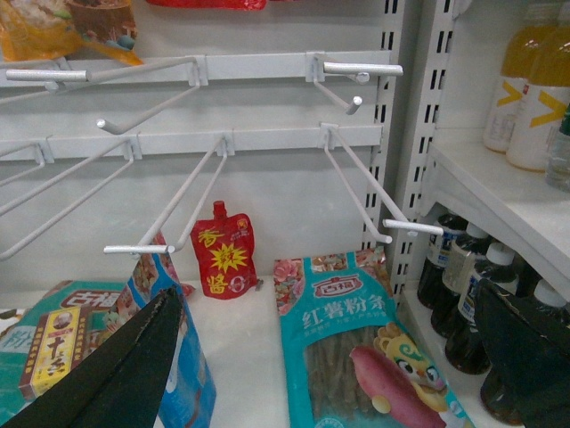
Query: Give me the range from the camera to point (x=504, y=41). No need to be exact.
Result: 49 centimetres
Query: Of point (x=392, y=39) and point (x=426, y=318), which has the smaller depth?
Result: Point (x=392, y=39)
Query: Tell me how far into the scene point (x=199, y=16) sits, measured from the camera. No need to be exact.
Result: 44 centimetres
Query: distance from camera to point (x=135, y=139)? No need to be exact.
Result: 49 centimetres
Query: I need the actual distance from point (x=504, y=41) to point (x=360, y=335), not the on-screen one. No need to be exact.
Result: 45 centimetres
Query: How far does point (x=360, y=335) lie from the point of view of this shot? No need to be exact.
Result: 47 centimetres
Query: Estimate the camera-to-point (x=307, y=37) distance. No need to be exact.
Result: 46 centimetres
